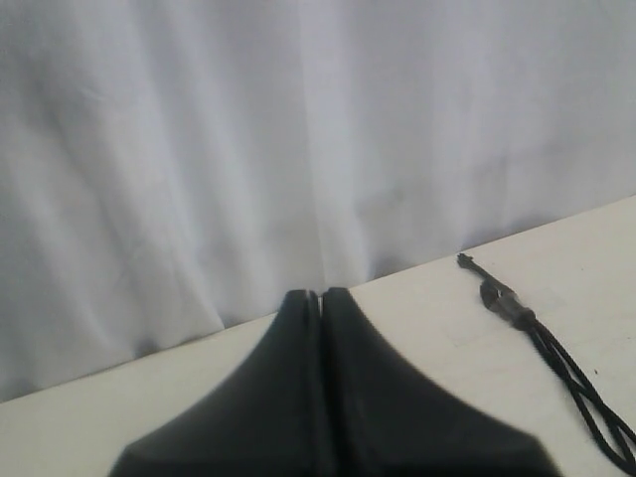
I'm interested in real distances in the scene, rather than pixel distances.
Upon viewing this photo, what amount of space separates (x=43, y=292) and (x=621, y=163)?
72.5 cm

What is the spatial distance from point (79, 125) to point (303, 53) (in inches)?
8.14

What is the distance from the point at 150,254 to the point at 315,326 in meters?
0.440

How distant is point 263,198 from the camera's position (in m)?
0.536

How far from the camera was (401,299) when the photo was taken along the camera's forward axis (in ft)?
1.995

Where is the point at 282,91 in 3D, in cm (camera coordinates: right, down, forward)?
(-3.4, -12.1, 47.8)

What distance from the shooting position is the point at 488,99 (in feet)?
1.814

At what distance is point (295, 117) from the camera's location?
49.6 cm

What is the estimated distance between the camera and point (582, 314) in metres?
0.549

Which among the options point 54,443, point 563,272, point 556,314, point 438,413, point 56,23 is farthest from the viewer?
point 563,272

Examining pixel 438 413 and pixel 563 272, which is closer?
pixel 438 413

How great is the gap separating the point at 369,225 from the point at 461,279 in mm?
139

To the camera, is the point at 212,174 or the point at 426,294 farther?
the point at 426,294

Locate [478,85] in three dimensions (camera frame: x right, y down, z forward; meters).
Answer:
(0.177, -0.142, 0.540)

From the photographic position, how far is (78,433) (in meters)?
0.515

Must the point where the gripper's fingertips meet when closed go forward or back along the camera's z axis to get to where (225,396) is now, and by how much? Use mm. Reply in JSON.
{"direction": "back", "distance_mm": 49}

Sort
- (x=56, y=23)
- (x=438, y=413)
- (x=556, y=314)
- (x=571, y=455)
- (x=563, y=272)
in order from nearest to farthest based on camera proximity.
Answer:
(x=438, y=413), (x=56, y=23), (x=571, y=455), (x=556, y=314), (x=563, y=272)

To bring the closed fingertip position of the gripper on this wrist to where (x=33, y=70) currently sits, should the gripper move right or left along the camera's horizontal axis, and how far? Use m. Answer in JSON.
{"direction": "left", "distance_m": 0.218}

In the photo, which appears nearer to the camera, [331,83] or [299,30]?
[299,30]

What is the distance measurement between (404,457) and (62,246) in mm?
485

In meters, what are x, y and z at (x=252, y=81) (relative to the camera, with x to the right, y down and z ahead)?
(-0.061, -0.127, 0.463)

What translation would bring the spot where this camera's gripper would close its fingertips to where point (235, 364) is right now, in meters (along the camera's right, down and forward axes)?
(-0.096, 0.138, 0.442)

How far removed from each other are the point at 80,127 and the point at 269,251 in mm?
247

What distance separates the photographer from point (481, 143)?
584mm

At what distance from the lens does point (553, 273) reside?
60.8 cm

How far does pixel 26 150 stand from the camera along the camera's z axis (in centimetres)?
40.7

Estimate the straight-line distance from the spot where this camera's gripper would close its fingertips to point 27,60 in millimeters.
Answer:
366
